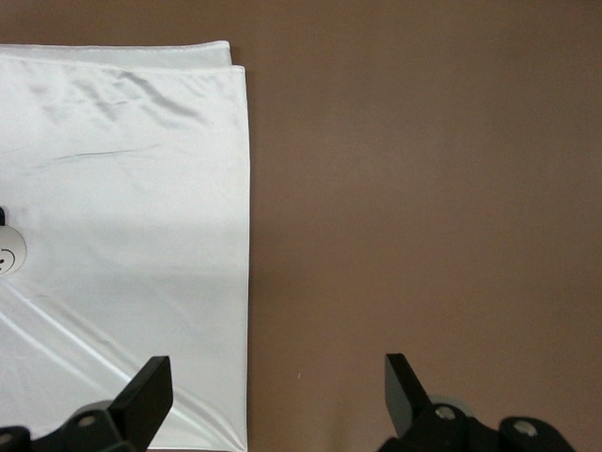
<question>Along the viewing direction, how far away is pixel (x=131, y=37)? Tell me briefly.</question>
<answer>The depth is 58 centimetres.</answer>
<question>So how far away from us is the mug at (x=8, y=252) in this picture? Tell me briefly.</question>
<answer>It's roughly 58 centimetres from the lens.</answer>
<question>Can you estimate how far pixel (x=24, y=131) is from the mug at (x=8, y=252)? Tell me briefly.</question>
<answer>It's about 20 centimetres.</answer>
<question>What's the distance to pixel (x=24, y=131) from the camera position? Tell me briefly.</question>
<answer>Somewhere near 59 centimetres.</answer>
